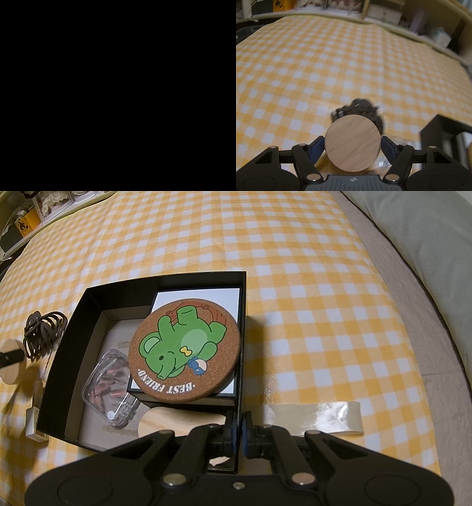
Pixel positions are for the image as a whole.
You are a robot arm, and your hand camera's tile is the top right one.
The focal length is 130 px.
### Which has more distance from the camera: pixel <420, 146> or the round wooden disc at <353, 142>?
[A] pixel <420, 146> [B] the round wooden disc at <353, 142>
A

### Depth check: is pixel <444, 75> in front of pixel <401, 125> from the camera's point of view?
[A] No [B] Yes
A

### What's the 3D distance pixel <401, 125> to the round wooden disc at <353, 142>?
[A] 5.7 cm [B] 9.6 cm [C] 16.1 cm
C

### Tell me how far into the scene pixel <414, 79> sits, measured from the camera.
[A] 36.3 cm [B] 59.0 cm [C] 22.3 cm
A

